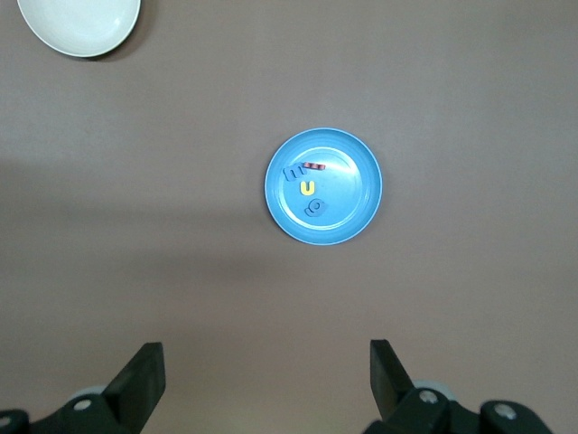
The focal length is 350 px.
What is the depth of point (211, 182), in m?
0.614
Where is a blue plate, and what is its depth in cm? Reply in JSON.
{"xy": [323, 183], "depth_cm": 60.5}
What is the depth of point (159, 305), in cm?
64.5
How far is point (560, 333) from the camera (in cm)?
64.3
